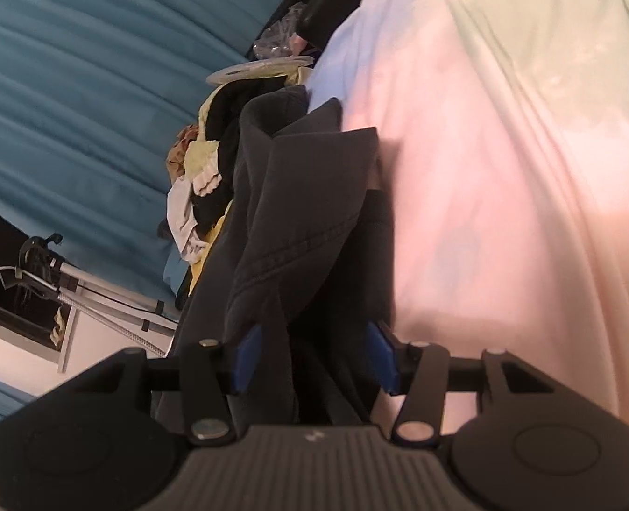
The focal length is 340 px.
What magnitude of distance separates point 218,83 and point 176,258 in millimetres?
652

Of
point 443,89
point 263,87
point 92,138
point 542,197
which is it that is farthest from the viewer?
point 92,138

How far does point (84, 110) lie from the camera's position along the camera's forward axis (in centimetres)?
105.0

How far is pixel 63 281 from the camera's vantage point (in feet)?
3.296

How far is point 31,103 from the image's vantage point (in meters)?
0.930

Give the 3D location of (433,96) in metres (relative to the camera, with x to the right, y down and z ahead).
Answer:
(0.089, -0.118, 0.231)

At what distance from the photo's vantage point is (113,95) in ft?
3.558

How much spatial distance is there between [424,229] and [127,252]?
1.361 metres

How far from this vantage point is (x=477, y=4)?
0.215 metres

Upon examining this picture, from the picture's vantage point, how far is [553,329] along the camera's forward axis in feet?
0.404

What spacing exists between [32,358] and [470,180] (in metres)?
1.963

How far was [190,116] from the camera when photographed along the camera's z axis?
49.21 inches

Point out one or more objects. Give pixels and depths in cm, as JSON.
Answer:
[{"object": "blue curtain", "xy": [64, 84], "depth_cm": 97.2}]

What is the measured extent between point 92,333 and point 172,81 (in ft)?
3.878

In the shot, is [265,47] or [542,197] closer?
[542,197]

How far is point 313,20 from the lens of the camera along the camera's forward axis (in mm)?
663

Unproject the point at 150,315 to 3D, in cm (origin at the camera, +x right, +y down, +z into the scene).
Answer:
(-62.3, 23.1, 121.0)

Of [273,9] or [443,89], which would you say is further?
[273,9]
